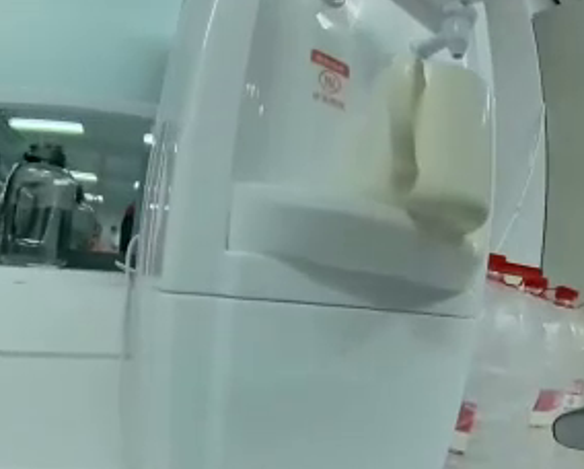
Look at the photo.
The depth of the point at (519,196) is 1186 millimeters.
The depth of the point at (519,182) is 1198 millimeters.
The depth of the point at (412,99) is 164 millimeters.
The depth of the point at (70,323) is 336 millimeters.
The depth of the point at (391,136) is 164 millimeters.
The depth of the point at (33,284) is 323 millimeters.
